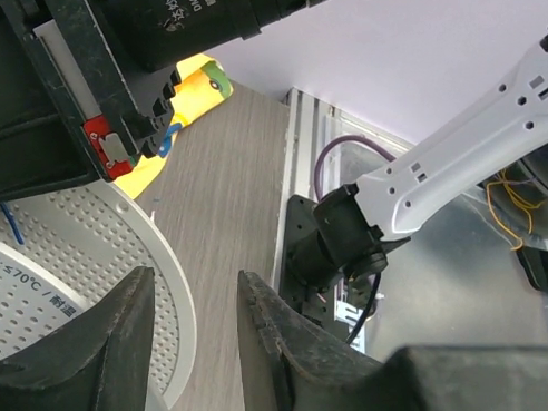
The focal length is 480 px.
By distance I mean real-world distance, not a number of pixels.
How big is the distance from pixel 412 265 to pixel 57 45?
637mm

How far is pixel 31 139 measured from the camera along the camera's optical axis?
0.504 ft

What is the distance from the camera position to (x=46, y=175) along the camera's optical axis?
158 millimetres

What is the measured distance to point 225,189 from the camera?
1.966 ft

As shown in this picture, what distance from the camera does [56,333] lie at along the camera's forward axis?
8.8 cm

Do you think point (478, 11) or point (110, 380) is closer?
point (110, 380)

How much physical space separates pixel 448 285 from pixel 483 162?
35.6 cm

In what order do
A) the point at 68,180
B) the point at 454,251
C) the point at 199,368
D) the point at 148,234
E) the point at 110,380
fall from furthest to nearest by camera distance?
the point at 454,251 → the point at 199,368 → the point at 148,234 → the point at 68,180 → the point at 110,380

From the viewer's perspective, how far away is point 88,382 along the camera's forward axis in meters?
0.064

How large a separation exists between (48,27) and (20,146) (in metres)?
0.050

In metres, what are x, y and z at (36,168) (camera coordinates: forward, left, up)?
(0.157, 0.083, 0.013)

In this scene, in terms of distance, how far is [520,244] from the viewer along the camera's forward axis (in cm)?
83.6

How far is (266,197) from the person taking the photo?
62.8 cm

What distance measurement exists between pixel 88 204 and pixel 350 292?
0.476 m

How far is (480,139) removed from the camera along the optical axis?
39.3 centimetres

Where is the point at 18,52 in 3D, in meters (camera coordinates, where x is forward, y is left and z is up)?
(0.142, 0.081, 0.048)

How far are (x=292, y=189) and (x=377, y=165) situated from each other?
0.589 feet

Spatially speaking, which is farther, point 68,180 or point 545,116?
point 545,116

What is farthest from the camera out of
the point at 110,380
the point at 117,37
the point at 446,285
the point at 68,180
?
the point at 446,285

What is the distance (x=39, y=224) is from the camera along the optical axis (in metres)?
0.180

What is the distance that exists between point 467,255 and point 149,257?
67.2 cm

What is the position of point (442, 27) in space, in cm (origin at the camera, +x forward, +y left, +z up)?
(67.5, -21.7, 23.3)

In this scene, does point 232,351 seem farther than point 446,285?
No
